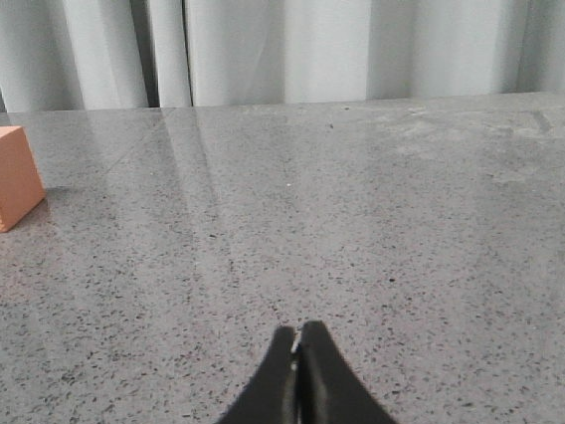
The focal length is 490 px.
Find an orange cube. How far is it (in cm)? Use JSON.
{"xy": [13, 188], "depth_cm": 36.0}
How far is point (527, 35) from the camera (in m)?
0.622
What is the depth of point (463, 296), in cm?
26.1
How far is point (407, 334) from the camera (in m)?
0.237
